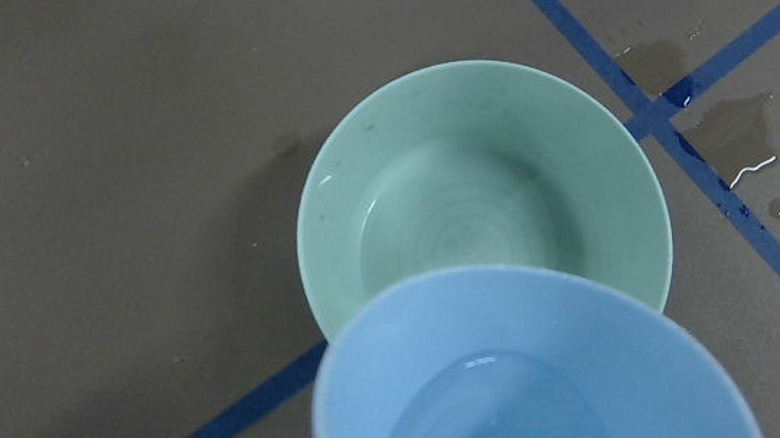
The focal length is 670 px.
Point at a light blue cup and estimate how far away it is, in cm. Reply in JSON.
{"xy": [486, 383], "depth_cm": 15.7}
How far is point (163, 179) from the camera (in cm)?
26.0
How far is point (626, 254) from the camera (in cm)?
23.1
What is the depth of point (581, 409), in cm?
15.4
